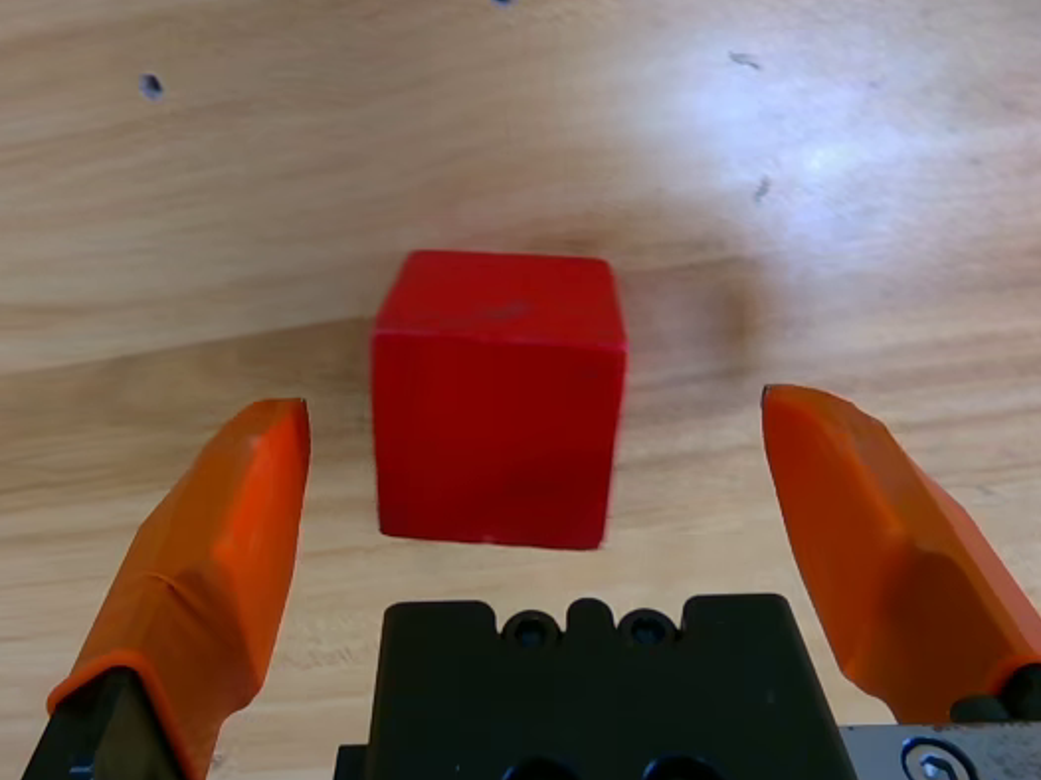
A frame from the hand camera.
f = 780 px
Tell me how wide the red cube is.
A: 2.1 cm B: 3.8 cm
=> B
How far back from the lens is the red cube?
A: 5.6 cm B: 12.0 cm
=> B
Check the length of the red cube.
A: 5.4 cm B: 3.1 cm C: 1.7 cm
=> A
